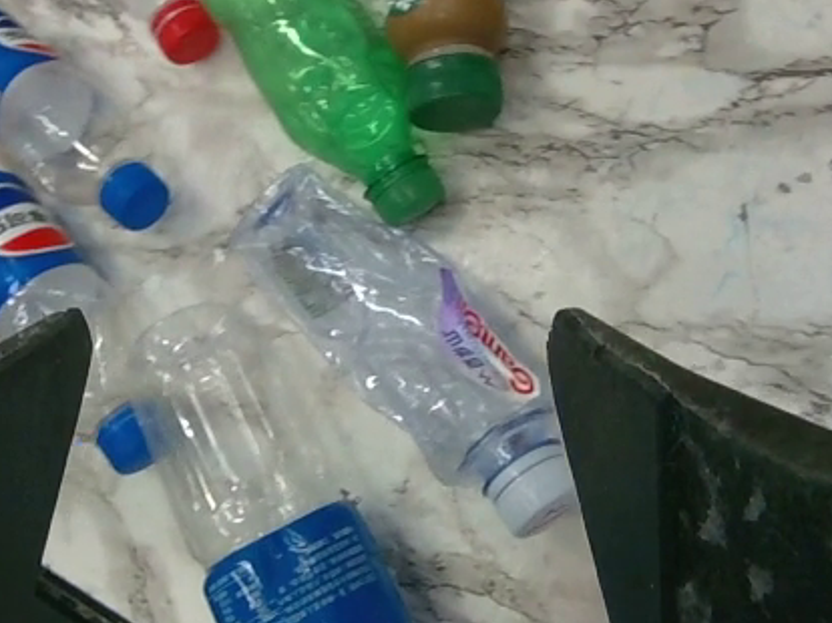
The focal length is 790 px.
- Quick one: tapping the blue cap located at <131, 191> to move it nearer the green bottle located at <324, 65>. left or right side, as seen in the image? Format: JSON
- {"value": "left"}
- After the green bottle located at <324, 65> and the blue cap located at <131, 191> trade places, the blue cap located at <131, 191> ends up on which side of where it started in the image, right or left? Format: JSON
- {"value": "right"}
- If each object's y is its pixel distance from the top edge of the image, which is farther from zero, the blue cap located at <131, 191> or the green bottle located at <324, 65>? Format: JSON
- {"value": "the blue cap"}
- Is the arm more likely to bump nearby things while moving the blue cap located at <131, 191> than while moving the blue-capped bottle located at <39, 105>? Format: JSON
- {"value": "no"}
